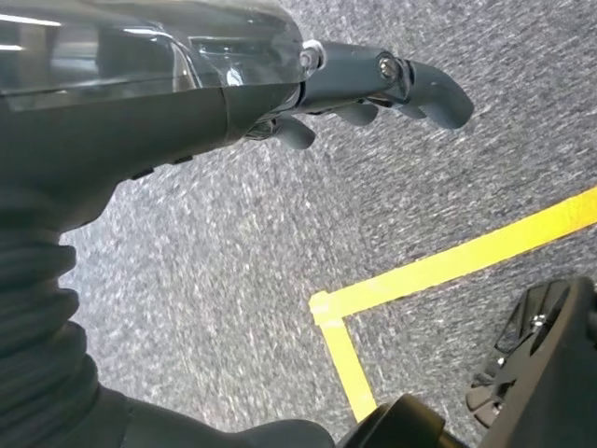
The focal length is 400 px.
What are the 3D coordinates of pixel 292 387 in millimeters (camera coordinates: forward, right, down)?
(627, -8, 254)

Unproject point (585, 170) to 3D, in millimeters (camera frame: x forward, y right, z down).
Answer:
(470, 360, -67)

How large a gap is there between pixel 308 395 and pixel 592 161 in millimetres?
509

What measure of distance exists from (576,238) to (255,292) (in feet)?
1.551

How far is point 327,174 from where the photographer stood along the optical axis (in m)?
0.633

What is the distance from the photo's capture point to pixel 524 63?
1.679 ft

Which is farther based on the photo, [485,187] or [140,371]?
[140,371]

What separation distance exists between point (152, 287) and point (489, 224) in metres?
0.596

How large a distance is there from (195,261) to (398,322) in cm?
37.5

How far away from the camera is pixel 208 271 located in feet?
2.362

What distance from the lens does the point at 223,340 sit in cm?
69.3

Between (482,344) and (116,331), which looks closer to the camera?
(482,344)

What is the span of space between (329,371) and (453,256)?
0.826 ft

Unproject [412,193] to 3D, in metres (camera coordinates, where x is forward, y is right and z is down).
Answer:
(0.568, 0.166, -0.044)

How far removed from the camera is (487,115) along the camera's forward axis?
529mm

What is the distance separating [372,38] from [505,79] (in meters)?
0.214

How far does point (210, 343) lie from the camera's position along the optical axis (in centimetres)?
70.4

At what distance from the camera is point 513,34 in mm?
523

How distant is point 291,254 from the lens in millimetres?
649

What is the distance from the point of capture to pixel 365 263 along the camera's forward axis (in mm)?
593

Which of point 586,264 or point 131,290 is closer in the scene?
point 586,264
